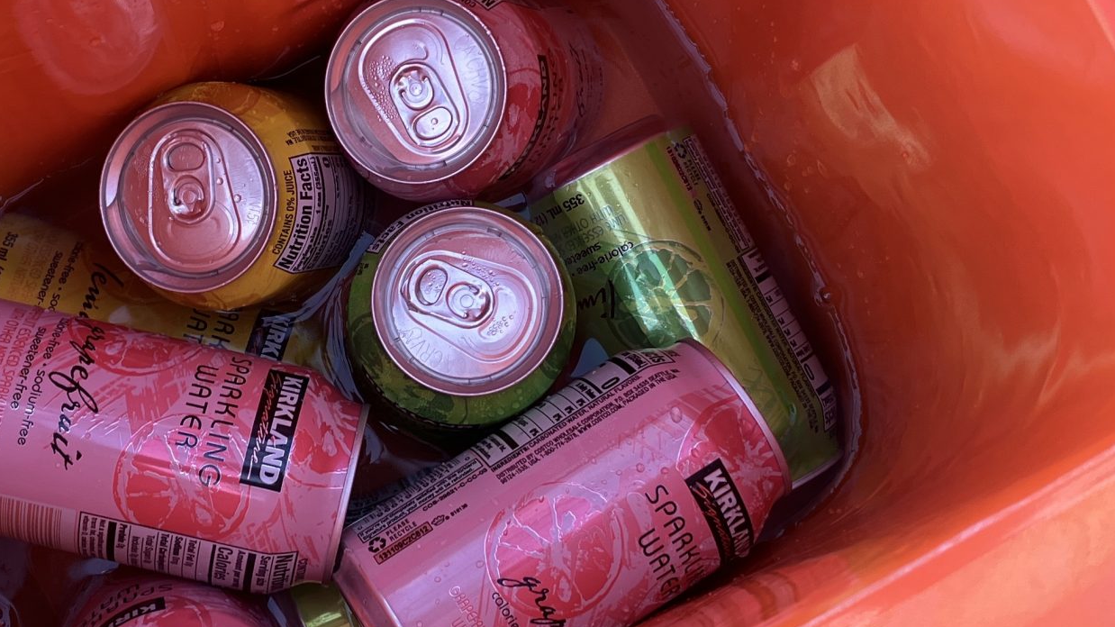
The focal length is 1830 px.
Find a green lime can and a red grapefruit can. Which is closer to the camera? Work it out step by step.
Green lime can: at (683, 277), depth ≈ 51.0 cm
Red grapefruit can: at (560, 533), depth ≈ 45.2 cm
Comparison: 45.2 < 51.0
Answer: red grapefruit can
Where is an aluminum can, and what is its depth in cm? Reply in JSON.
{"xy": [133, 445], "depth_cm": 46.5}
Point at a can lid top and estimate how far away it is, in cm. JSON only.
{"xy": [466, 298], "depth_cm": 49.0}
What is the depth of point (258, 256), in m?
0.49
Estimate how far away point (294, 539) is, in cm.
47.0
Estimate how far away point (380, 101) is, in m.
0.50
